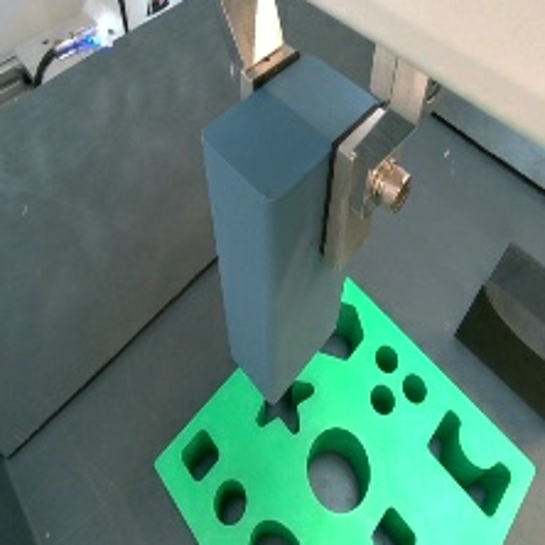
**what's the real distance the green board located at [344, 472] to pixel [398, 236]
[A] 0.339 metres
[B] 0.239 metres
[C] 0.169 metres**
B

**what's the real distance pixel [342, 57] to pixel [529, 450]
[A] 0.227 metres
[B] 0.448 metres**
B

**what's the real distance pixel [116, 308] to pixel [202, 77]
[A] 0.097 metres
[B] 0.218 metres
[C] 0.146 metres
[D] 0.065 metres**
B

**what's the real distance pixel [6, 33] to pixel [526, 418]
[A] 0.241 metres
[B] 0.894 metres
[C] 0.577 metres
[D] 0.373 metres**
B

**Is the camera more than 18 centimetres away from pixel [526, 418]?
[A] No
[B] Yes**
B

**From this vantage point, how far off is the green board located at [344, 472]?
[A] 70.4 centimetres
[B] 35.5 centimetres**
B

